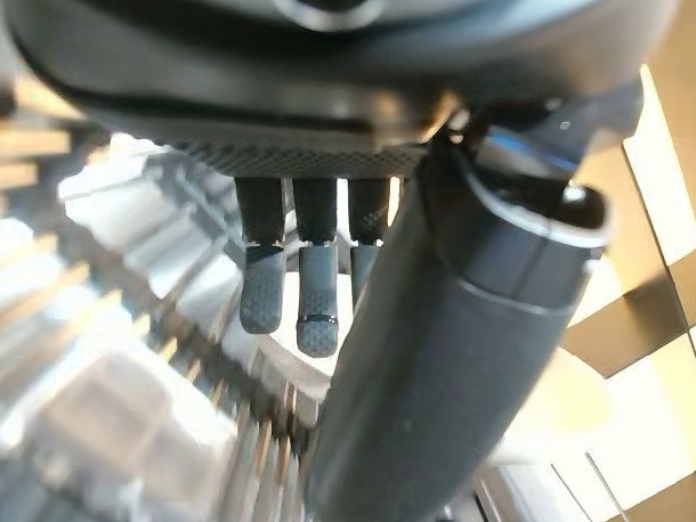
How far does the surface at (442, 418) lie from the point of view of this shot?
0.056 m
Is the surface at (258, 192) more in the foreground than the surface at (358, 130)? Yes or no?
No
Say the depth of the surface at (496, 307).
0.048 m
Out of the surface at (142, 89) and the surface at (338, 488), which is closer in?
The surface at (142, 89)
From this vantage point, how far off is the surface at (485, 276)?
0.047 m
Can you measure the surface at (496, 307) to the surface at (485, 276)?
0.005 m
